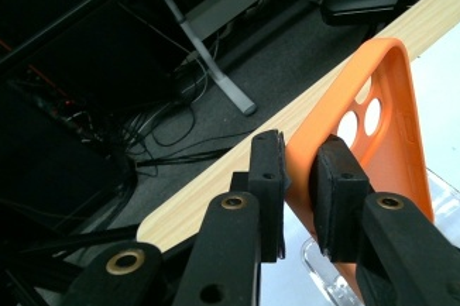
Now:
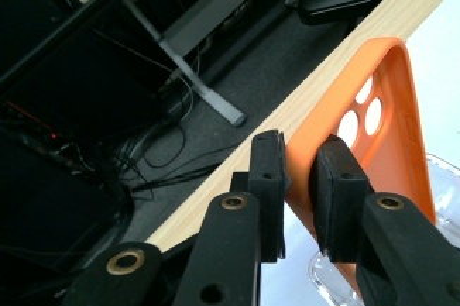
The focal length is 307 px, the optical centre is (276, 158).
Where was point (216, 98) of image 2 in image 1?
[230, 84]
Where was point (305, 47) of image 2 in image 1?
[324, 45]
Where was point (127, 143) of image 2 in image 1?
[137, 118]
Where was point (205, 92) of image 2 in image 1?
[219, 77]
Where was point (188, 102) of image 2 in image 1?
[201, 85]
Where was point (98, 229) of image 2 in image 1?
[100, 198]
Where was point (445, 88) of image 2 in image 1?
[449, 105]
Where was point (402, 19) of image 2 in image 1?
[420, 33]
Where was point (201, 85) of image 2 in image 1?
[216, 70]
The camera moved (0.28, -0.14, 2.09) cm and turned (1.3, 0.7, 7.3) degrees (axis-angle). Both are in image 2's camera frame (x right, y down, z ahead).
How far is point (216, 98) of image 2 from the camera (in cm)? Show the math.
Match in image 1: (230, 84)
Lens distortion: small
Corrected for the turn = (230, 84) rotated by (-1.3, -0.7, -7.3) degrees = (218, 98)
Disparity in x = 218 - 216 = 2 px, too small to triangulate
Depth by eye ≈ 157.7 cm
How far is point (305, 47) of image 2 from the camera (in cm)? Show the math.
Match in image 1: (324, 45)
Lens distortion: small
Corrected for the turn = (324, 45) rotated by (-1.3, -0.7, -7.3) degrees = (306, 48)
Disparity in x = 306 - 305 = 1 px, too small to triangulate
Depth by eye ≈ 152.9 cm
